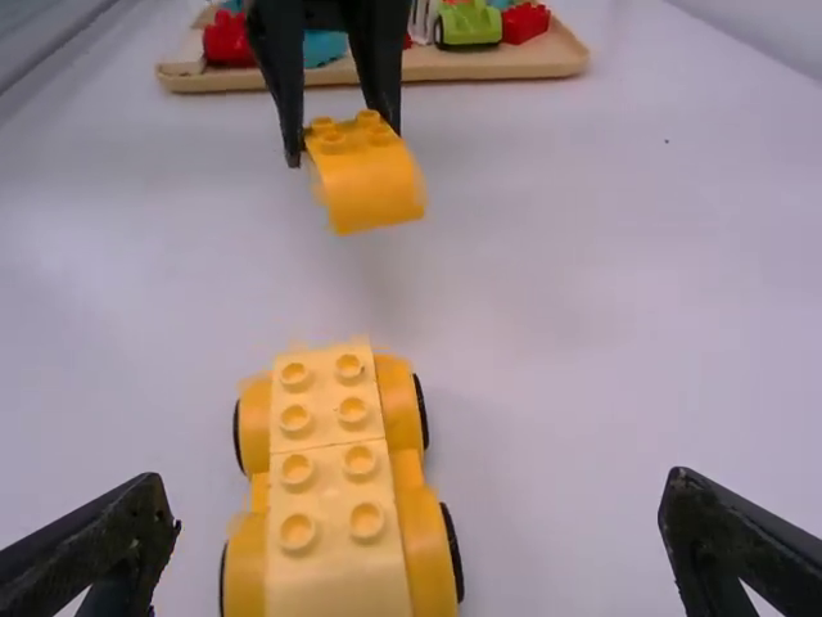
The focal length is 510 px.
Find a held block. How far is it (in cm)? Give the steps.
Pixel: (366, 180)
Edges: (315, 180), (413, 159)
Size in pixels = sqrt((413 - 315)^2 + (180 - 159)^2) = 100 px
Physical size: about 3.3 cm
Depth = focal length * physical size / size in pixels = 510 * 3.3 / 100 = 16.8 cm
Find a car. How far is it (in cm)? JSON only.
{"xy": [338, 489], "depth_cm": 12.8}
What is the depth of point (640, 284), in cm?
24.2
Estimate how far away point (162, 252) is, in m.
0.267
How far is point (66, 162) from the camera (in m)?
0.345
